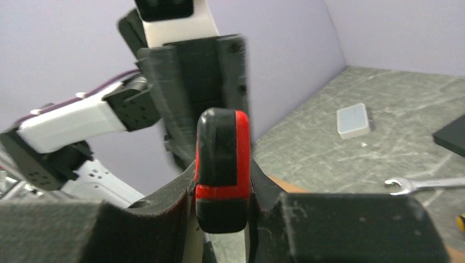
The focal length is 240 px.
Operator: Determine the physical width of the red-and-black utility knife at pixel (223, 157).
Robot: ~2.0 centimeters
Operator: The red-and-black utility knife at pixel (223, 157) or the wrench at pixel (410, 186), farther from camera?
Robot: the wrench
